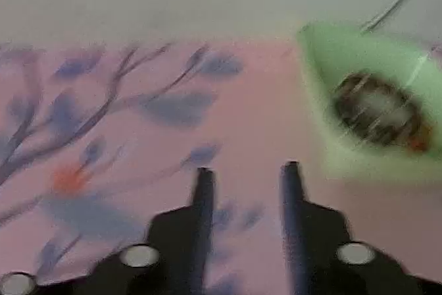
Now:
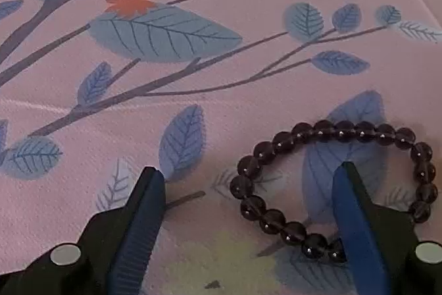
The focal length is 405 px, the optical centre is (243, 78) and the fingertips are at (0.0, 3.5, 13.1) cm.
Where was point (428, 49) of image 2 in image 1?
[280, 241]
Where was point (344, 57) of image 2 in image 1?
[219, 248]
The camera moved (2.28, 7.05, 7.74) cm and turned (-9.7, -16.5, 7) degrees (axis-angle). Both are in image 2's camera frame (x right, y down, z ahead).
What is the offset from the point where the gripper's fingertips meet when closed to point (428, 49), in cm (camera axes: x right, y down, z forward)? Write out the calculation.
In image 1: (280, 241)
Lens distortion: too large to triangulate
Estimated depth ≈ 16.6 cm
Right of the camera ≈ 8.2 cm
Down from the camera ≈ -1.3 cm
Offset = (right, down, depth) - fingertips = (8.2, -1.3, 16.6) - (0.0, 3.5, 13.1) = (8.2, -4.8, 3.5) cm
Between the fingers? no
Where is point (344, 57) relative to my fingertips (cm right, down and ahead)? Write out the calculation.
In image 1: (219, 248)
Lens distortion: too large to triangulate
Estimated depth ≈ 16.3 cm
Right of the camera = (x - centre x) × depth / focal length = (344 - 243) × 16.3 / 405 = 4.1 cm
Down from the camera = (y - centre y) × depth / focal length = (57 - 78) × 16.3 / 405 = -0.8 cm
Offset = (right, down, depth) - fingertips = (4.1, -0.8, 16.3) - (0.0, 3.5, 13.1) = (4.1, -4.3, 3.2) cm
Between the fingers? no
